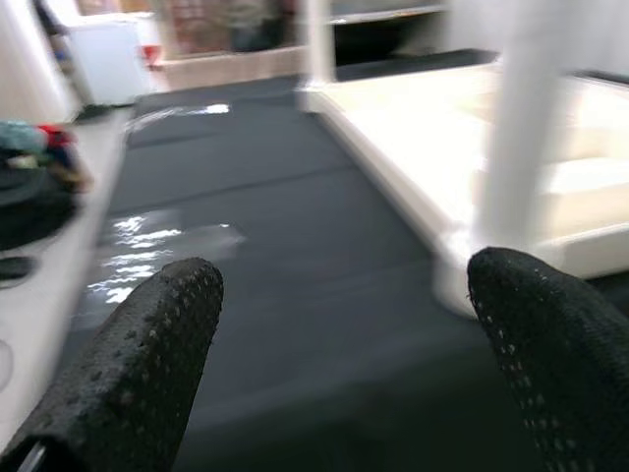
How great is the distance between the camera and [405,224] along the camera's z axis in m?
0.351

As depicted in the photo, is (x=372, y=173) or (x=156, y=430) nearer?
(x=156, y=430)

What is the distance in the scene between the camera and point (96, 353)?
0.199 feet

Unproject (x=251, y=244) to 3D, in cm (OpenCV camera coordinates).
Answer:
(-5.9, 0.8, 34.8)

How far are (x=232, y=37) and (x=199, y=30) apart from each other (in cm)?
13.8

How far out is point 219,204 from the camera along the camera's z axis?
418mm

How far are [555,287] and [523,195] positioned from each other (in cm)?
15.2

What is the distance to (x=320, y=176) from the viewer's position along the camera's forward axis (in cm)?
45.0

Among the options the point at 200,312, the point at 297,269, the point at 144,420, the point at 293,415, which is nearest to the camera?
the point at 144,420

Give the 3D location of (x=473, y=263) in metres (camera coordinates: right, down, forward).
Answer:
(0.038, 0.007, 0.099)

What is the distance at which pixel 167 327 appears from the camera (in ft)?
0.226

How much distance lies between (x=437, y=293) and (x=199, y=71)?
937mm

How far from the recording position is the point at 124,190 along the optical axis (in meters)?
0.460

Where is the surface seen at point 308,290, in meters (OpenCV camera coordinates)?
(-0.008, 0.040, 0.288)

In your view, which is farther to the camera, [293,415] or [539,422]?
[293,415]

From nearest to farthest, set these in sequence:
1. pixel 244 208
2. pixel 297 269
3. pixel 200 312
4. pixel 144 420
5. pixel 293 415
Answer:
pixel 144 420 < pixel 200 312 < pixel 293 415 < pixel 297 269 < pixel 244 208

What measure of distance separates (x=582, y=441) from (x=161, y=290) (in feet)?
0.248

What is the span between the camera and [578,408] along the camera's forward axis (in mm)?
64

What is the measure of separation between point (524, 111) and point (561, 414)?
160mm

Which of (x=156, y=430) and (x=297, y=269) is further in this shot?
(x=297, y=269)

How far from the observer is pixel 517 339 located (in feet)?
0.261

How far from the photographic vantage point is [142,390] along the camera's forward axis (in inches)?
2.38

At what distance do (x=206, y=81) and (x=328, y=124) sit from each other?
22.29 inches
